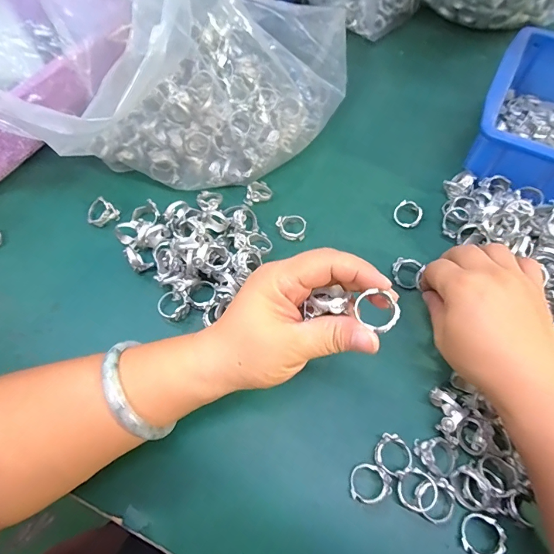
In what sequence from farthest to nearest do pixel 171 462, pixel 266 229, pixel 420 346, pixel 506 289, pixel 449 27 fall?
pixel 449 27 → pixel 266 229 → pixel 420 346 → pixel 171 462 → pixel 506 289

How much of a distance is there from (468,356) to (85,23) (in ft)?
1.456

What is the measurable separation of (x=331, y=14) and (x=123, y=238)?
13.19 inches

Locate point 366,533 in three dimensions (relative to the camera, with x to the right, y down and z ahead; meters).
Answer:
(0.061, 0.174, 0.255)

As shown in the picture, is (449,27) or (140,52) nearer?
(140,52)

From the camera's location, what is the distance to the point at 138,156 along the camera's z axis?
0.377 m

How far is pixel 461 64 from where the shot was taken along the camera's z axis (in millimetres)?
474

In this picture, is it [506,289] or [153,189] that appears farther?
[153,189]

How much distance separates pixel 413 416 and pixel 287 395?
0.320 ft

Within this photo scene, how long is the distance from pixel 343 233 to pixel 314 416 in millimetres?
173

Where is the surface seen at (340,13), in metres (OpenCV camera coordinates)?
(0.072, -0.299, 0.426)

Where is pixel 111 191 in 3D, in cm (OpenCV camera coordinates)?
(-16.9, -8.7, 38.3)

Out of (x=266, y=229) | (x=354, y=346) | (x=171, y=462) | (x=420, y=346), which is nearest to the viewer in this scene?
(x=354, y=346)

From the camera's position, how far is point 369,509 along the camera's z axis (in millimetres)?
261

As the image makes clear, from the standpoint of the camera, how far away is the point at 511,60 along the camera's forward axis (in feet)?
1.214

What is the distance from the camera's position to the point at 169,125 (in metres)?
0.381

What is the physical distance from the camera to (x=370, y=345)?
21.0cm

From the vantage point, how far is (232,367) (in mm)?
220

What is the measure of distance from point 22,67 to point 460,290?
400 millimetres

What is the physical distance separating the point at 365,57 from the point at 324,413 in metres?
0.446

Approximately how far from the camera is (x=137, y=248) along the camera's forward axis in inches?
13.93

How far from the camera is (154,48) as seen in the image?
0.250 meters

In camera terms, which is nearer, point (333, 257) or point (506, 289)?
point (333, 257)
